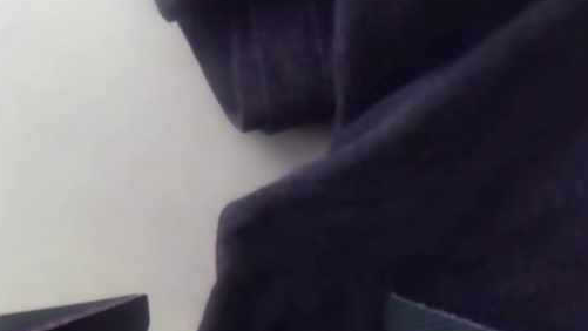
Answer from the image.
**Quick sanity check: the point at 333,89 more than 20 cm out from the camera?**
no

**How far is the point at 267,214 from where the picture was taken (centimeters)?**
11.1 cm

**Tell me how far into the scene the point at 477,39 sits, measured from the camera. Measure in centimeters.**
10.2 cm

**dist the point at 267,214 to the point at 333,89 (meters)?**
0.041 m

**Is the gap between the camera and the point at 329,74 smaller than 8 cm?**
no

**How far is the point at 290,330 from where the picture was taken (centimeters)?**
11.9 cm

